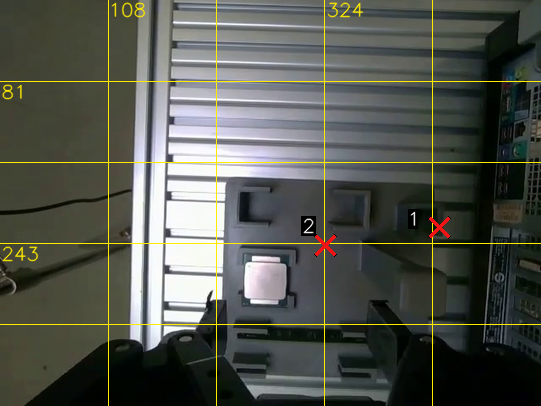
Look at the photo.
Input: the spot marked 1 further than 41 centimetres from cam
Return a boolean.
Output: false
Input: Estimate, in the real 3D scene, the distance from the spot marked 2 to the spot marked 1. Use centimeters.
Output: approx 11 centimetres
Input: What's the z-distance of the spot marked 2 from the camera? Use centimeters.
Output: It's 35 centimetres away.
